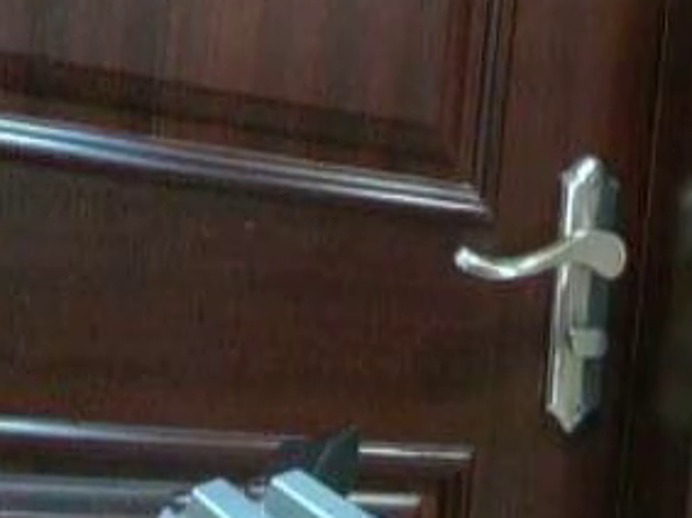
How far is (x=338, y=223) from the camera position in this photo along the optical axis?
509mm

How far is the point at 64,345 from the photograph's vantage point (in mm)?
508

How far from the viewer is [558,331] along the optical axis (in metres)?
0.520

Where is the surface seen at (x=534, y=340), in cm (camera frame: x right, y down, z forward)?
(12.8, 4.2, 52.3)

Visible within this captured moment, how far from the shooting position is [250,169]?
1.654 feet

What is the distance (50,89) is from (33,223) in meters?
0.060

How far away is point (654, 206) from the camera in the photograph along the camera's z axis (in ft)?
1.682

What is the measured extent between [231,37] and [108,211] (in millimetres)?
105

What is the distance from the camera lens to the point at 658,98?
51.1 cm

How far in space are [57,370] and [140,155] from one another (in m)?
0.105

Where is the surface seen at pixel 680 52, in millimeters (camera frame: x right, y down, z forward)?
(225, -104, 493)

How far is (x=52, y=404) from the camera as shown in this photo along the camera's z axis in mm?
510

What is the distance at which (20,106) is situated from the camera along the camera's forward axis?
0.501 metres

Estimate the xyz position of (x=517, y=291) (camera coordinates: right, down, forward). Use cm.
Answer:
(11.6, 1.7, 52.0)

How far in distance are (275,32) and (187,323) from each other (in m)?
0.144

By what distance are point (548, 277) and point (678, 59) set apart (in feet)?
0.467

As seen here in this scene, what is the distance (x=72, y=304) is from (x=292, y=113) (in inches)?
5.99

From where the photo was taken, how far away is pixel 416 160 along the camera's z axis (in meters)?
0.515
